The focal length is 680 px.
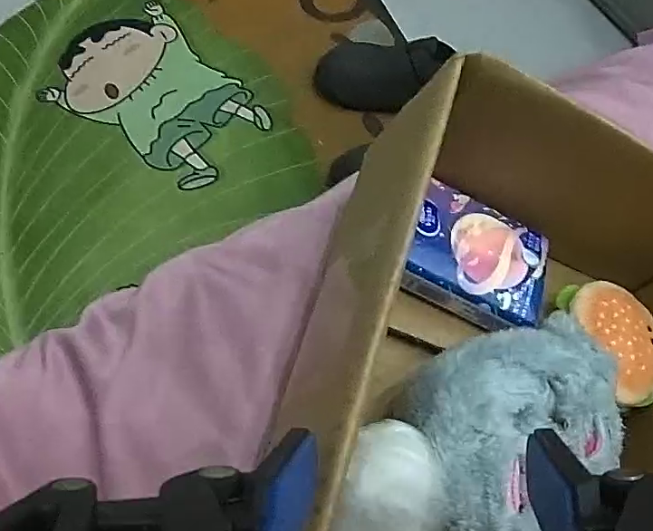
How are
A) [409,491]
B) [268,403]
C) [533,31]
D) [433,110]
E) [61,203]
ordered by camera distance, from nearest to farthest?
[409,491], [433,110], [268,403], [61,203], [533,31]

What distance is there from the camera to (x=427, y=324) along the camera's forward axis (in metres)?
0.275

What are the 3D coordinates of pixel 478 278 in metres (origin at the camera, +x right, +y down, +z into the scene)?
(0.061, 0.005, 0.266)

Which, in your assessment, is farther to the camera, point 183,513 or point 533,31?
point 533,31

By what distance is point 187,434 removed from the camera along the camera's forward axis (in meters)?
0.236

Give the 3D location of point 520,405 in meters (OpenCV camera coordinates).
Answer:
(0.062, 0.045, 0.209)

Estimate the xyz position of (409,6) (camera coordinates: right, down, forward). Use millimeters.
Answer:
(133, -444, 1095)

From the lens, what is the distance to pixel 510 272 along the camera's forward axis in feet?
0.892

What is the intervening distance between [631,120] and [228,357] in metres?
0.288

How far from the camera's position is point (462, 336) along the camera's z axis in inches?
10.86

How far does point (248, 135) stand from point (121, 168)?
0.563 ft

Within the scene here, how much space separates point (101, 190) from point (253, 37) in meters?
0.340

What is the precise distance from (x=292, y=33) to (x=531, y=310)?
814mm

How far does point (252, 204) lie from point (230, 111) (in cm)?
14.7

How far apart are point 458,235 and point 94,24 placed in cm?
81.9

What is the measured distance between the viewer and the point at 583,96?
15.22 inches

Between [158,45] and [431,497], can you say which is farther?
[158,45]

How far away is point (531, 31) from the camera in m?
1.146

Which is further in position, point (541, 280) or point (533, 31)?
point (533, 31)

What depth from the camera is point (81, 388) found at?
24.2cm

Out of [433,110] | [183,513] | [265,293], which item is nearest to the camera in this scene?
[183,513]

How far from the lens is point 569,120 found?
0.794 feet

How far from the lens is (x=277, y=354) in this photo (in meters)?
0.257
